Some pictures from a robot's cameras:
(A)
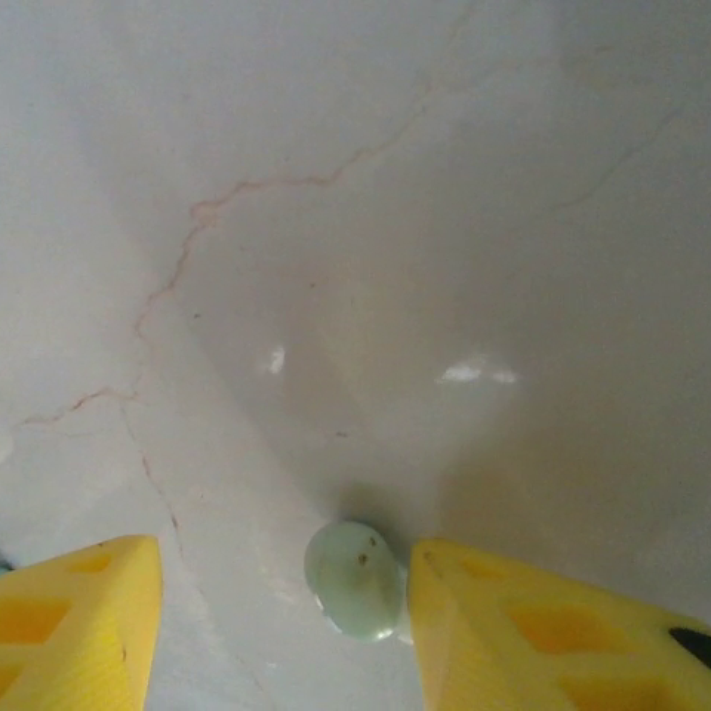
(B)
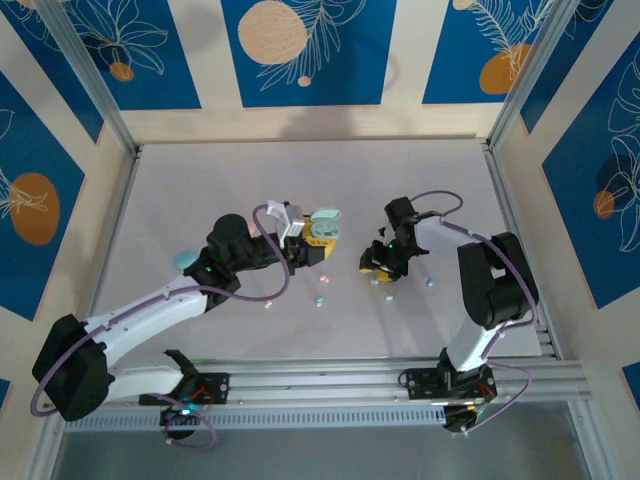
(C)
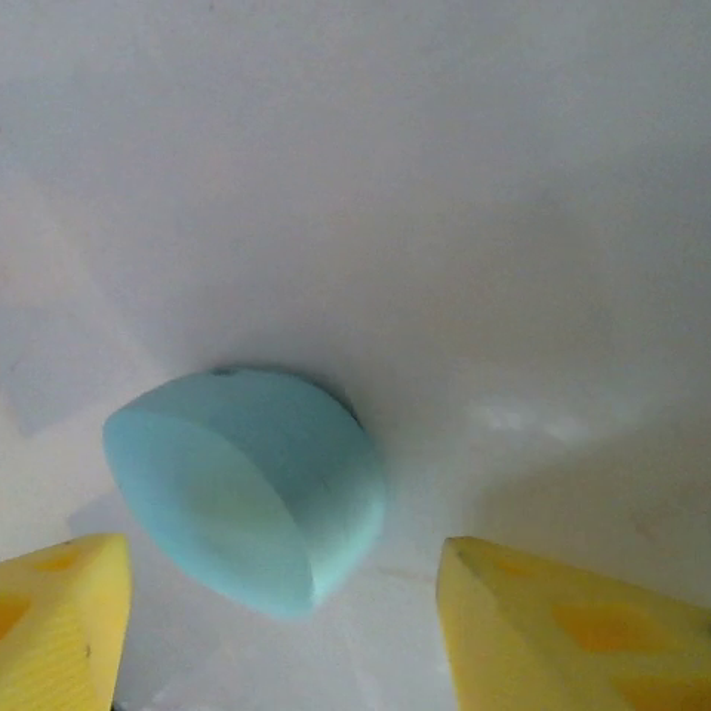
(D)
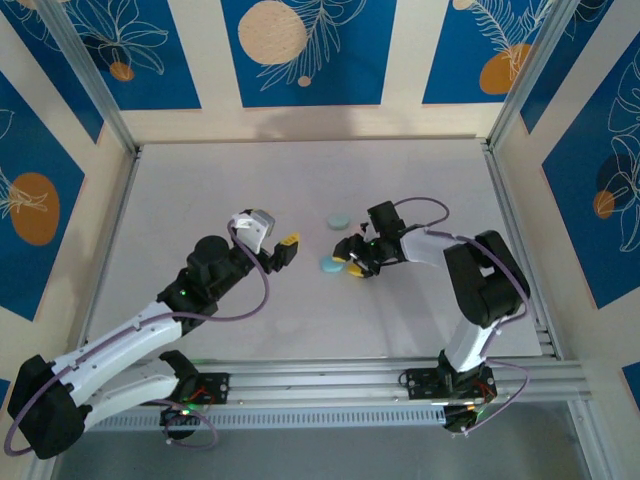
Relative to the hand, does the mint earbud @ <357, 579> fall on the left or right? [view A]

Right

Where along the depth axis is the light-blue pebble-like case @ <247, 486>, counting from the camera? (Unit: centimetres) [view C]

9.0 centimeters

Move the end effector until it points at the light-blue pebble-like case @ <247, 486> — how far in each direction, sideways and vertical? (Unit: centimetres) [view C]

0.6 centimeters to the left, 1.4 centimeters up

